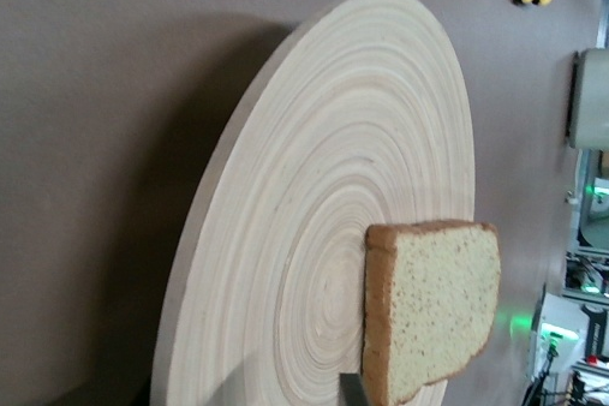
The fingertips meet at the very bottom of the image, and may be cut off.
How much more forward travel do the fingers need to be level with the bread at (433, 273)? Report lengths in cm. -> 13.2 cm more.
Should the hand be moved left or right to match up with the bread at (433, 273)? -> Right, as far as I can tell.
